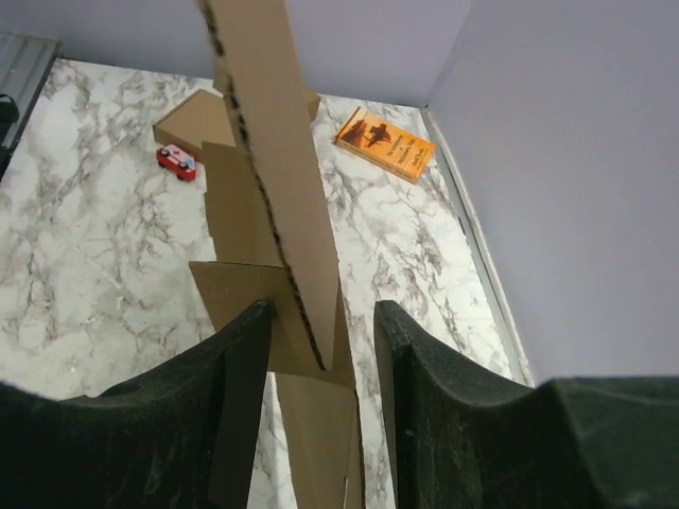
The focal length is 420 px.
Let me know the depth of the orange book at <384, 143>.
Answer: Approximately 0.788 m.
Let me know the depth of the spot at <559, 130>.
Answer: Approximately 0.584 m.
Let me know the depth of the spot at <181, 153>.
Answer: Approximately 0.655 m.
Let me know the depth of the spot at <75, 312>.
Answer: Approximately 0.494 m.
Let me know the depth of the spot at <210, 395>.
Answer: Approximately 0.082 m.
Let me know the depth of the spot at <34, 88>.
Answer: Approximately 0.682 m.
